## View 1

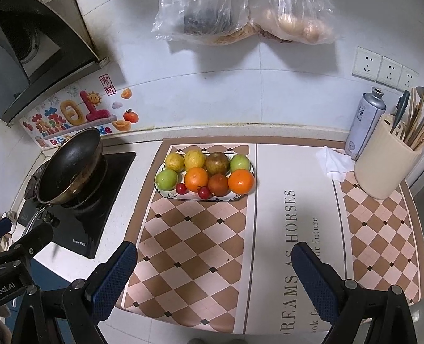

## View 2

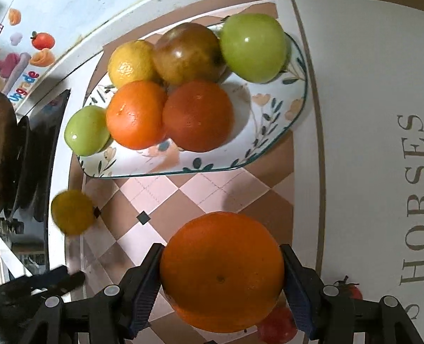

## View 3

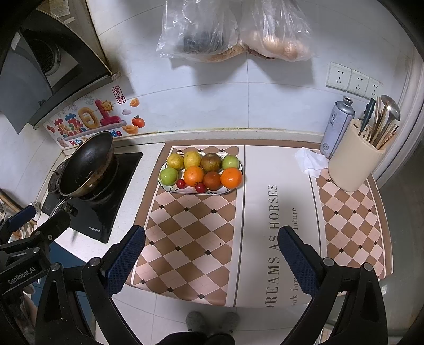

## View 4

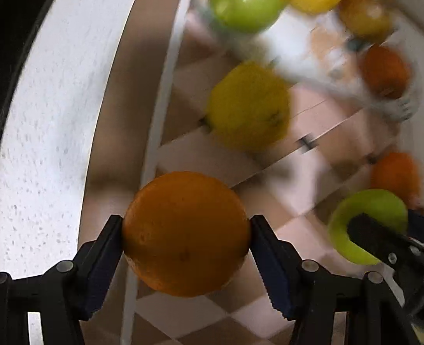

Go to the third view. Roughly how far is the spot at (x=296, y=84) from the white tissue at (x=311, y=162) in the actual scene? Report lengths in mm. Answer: Looks like 266 millimeters.
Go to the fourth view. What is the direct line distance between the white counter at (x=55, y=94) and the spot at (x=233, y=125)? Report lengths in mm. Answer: Best guess: 140 millimeters.
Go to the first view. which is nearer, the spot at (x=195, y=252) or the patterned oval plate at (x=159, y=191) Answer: Pretty sure it's the spot at (x=195, y=252).
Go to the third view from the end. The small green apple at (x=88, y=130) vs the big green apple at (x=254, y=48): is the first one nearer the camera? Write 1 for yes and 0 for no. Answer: 0
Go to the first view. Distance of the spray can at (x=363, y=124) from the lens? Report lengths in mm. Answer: I'd estimate 399 millimeters.
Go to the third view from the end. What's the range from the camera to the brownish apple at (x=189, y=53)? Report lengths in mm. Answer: 152 millimeters, roughly.
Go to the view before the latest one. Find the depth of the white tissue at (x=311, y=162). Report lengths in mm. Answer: About 488 millimeters from the camera.
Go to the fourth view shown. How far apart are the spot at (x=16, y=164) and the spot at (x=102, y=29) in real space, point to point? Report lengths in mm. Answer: ~134 millimeters
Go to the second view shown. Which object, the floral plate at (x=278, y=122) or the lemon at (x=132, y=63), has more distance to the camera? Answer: The lemon is more distant.
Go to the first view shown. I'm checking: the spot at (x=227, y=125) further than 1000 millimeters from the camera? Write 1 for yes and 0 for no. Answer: 0
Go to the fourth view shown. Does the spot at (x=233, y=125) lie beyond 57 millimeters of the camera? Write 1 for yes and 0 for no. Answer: 1
